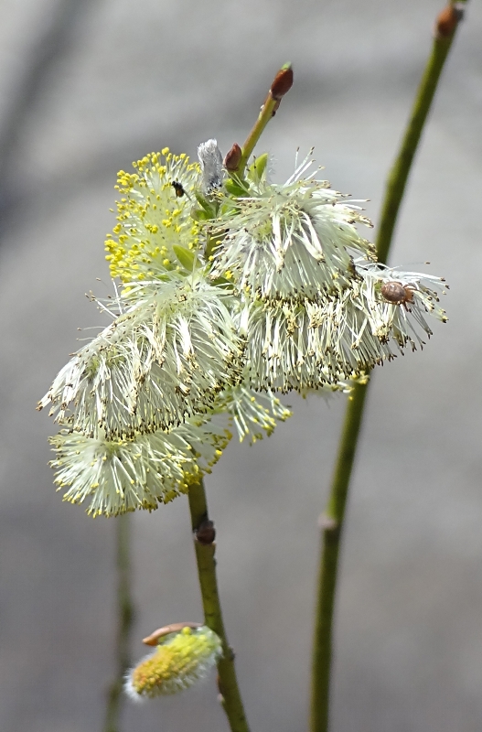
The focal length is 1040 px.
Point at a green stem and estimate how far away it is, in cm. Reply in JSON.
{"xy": [411, 145], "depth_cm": 15.1}
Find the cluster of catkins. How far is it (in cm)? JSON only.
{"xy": [220, 324], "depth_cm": 14.5}
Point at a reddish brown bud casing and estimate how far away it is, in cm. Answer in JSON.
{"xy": [166, 631], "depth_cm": 16.9}
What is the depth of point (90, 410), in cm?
14.3
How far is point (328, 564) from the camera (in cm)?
18.7
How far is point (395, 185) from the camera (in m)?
0.157
